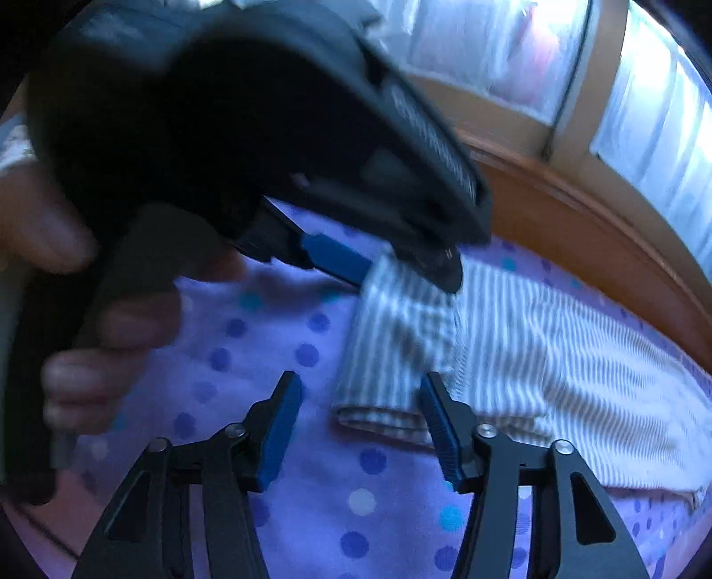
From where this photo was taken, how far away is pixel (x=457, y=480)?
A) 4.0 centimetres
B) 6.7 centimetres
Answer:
B
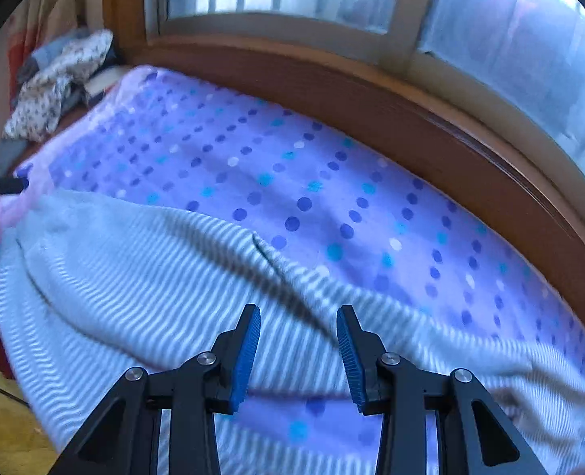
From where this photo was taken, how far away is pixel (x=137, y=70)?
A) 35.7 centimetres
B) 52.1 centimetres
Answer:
A
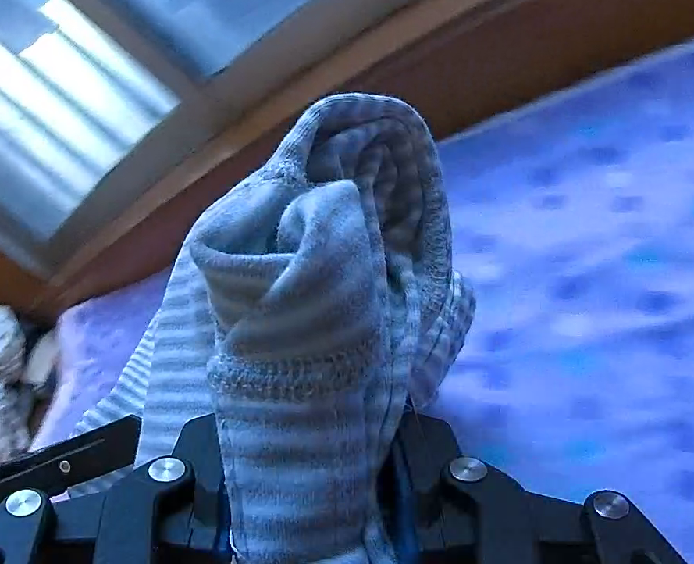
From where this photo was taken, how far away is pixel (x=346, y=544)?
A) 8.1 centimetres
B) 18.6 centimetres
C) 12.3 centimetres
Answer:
A
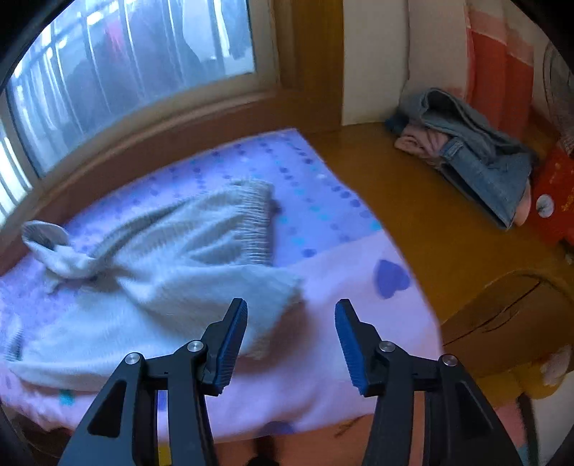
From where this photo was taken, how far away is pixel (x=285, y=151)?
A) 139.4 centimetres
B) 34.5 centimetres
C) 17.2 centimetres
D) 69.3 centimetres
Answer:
B
